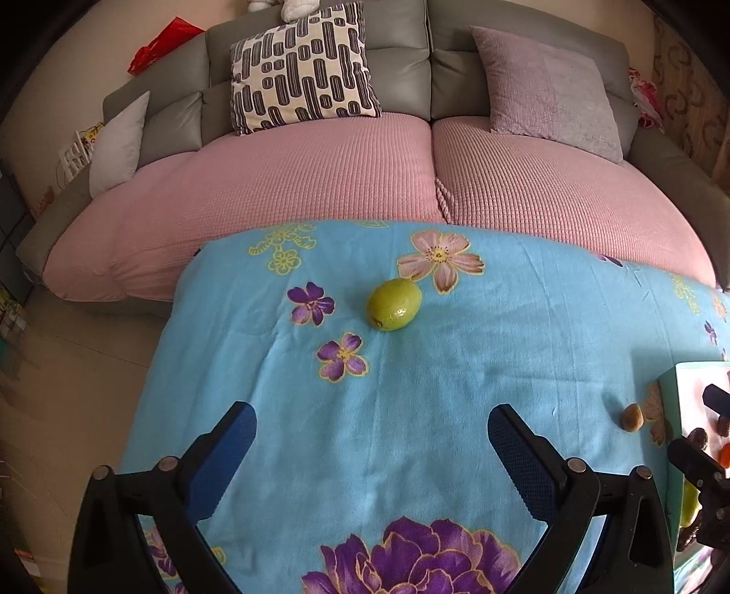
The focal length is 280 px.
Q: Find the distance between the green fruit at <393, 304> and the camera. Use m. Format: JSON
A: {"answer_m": 0.222}
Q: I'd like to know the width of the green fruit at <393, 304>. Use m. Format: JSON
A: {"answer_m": 0.050}
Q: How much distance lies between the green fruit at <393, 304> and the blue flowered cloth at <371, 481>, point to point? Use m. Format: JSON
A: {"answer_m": 0.135}
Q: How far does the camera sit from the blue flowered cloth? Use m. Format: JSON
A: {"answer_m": 0.173}
